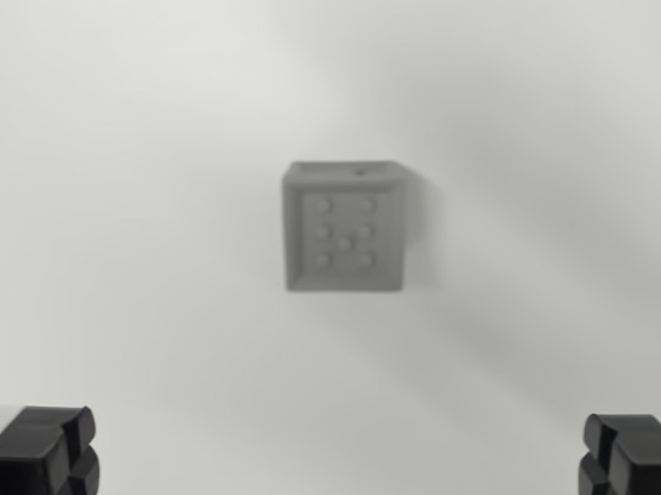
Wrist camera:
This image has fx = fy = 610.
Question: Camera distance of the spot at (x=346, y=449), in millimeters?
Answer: 362 millimeters.

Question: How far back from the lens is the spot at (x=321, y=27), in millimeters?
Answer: 304 millimeters.

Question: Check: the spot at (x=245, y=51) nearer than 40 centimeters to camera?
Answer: Yes.

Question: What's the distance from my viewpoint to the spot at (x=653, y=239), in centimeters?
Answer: 32.3 centimeters.

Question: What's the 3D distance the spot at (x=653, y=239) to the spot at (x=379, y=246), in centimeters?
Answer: 15.6 centimeters.

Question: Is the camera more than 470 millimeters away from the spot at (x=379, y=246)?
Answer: No.

